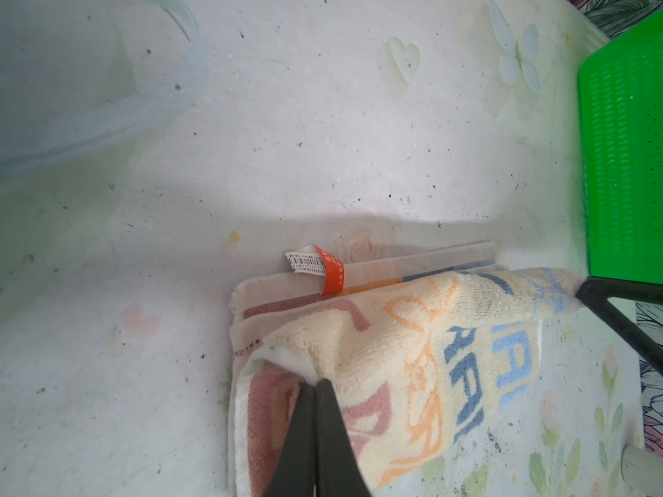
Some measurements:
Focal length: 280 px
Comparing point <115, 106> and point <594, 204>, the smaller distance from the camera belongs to point <115, 106>.
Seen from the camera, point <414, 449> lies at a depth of six inches.
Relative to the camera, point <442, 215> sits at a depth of ten inches.
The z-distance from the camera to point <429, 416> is six inches.
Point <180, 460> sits five inches from the camera.
